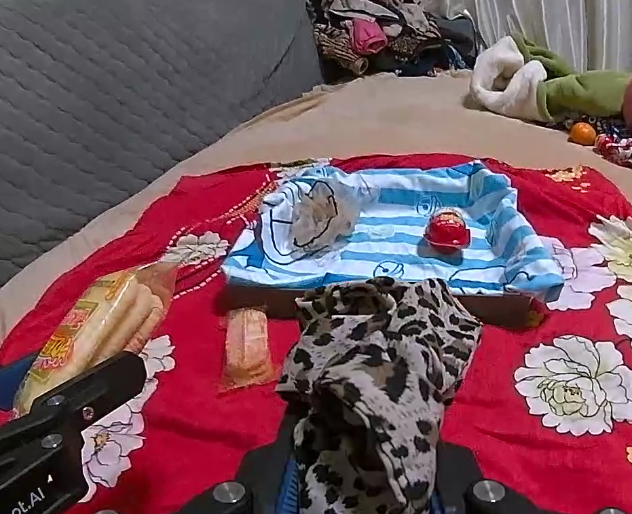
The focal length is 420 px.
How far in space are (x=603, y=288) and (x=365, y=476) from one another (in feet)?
1.341

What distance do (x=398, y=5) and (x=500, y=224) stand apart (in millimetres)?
1983

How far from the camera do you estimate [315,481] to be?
8.2 cm

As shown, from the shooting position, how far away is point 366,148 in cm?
83.8

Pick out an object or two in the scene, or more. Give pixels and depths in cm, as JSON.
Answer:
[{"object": "rice cracker packet", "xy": [106, 319], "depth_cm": 15.2}, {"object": "bunched leopard-print scarf", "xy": [377, 373], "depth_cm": 8.7}, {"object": "tray", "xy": [500, 309], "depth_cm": 35.1}, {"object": "small orange snack packet", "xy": [248, 349], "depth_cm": 34.9}]

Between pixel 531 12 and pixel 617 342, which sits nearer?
pixel 617 342

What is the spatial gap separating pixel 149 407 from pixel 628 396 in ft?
1.296

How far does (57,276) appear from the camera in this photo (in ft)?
1.919

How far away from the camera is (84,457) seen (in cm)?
27.8

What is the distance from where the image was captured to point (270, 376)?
33.8cm

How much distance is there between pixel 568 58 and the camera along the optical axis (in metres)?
2.023

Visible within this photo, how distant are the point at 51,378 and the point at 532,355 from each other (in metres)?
0.340

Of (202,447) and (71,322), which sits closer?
(71,322)

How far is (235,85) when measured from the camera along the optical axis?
126.1 cm

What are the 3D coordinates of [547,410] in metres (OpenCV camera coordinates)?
(0.169, 0.110, 0.256)

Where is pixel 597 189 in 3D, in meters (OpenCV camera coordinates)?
(0.421, -0.115, 0.525)

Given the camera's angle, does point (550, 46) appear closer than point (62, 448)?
No

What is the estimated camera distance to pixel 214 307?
443mm
